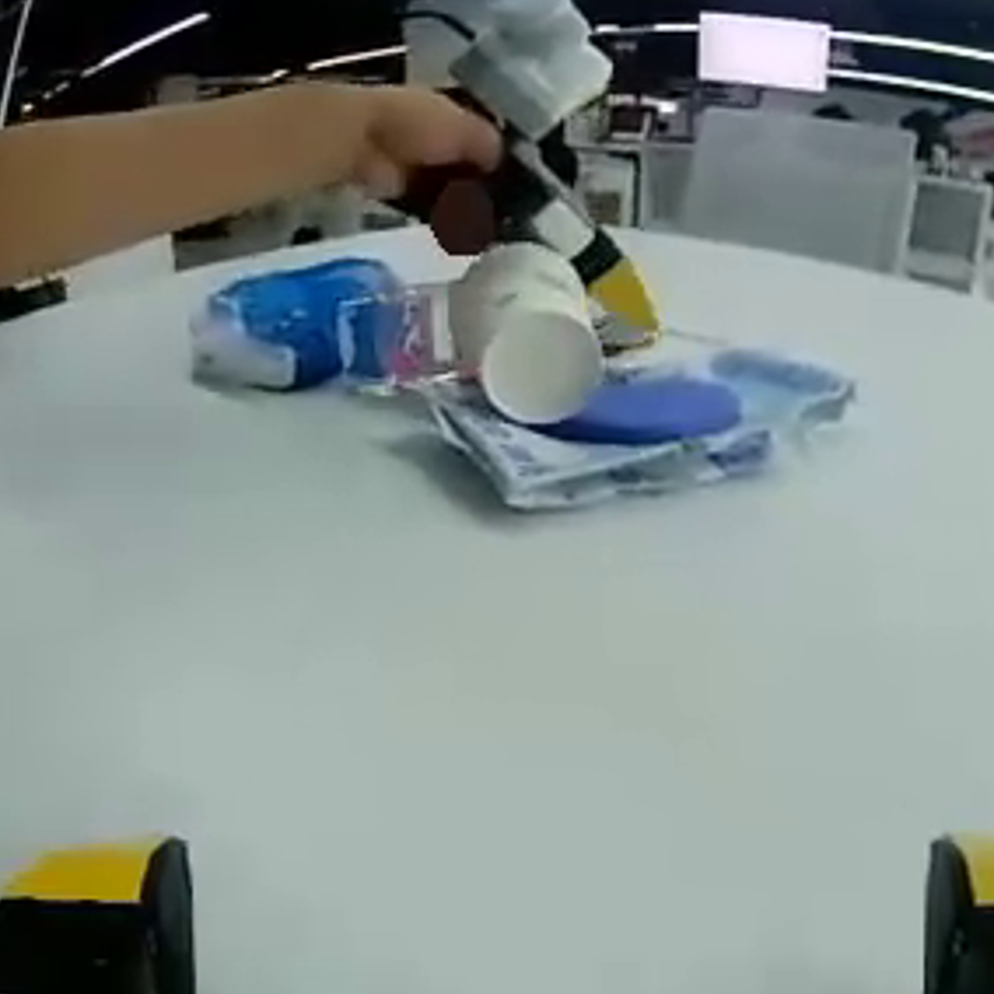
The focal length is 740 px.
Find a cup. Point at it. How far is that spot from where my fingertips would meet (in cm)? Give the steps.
Where the fingertips would meet: at (592, 823), depth ≈ 12.8 cm
Cup: at (526, 341), depth ≈ 30.6 cm
Forward = object depth - fingertip depth = 30.6 - 12.8 = 17.8 cm
Right of the fingertips ≈ -1.3 cm
Down from the fingertips ≈ -13.1 cm
Straight-line distance = √(forward² + right² + down²) = √(17.8² + (-1.3)² + (-13.1)²) = 22.1 cm
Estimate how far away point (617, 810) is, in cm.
16.6
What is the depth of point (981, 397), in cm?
45.2
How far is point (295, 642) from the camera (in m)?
0.218
